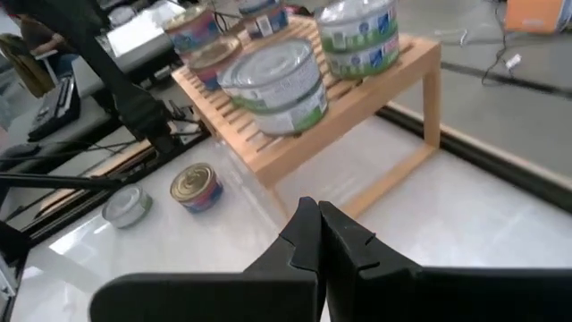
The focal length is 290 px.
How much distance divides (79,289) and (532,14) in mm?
2628

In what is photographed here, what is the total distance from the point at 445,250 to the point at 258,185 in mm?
302

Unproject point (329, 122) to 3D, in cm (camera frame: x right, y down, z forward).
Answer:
(3.9, -3.9, 29.1)

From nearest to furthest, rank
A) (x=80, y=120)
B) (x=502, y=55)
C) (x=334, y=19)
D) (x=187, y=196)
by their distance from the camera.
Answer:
(x=334, y=19), (x=187, y=196), (x=80, y=120), (x=502, y=55)

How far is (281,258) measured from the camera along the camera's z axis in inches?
2.50

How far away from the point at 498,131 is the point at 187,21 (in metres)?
1.559

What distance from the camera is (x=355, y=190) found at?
0.433 metres

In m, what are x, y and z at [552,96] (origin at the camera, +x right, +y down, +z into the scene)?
(1.361, -0.341, 1.485)

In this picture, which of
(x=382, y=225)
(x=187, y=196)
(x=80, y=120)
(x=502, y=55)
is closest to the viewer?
(x=382, y=225)

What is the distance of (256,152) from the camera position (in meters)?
0.291

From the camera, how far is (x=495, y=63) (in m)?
1.813

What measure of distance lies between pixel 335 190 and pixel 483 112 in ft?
4.973

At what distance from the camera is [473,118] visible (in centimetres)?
155.0

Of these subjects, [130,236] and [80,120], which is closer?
[130,236]

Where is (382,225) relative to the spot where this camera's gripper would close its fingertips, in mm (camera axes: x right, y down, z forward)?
(110, 65, 269)

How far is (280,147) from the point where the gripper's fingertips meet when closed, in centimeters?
18.1

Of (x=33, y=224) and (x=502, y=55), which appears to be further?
(x=502, y=55)

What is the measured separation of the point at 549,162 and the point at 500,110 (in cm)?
40.0

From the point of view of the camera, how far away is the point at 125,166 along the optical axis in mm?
697

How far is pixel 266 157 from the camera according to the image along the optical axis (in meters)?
0.281

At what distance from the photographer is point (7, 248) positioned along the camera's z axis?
1.868 ft

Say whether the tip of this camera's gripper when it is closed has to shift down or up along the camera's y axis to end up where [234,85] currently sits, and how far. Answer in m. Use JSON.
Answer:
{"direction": "up", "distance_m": 0.089}

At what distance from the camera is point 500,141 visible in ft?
4.565

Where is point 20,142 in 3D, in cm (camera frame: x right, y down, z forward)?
(-79.1, -5.6, 83.7)

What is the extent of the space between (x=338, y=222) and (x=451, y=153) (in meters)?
0.402

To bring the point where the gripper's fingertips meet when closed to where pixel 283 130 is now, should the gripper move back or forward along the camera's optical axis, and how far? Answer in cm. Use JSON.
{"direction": "forward", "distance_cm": 17.7}

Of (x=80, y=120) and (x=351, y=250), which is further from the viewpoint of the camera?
(x=80, y=120)
